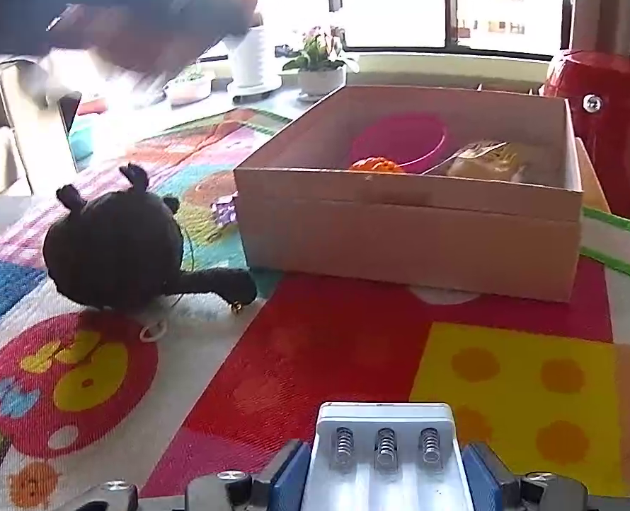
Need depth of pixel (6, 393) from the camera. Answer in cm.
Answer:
Roughly 26.6 centimeters from the viewpoint.
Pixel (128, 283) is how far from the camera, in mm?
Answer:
300 millimeters, roughly.
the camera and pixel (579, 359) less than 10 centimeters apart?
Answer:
No
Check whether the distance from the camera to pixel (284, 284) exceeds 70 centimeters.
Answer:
No
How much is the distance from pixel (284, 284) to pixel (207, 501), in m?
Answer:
Around 0.239 meters, point to point.
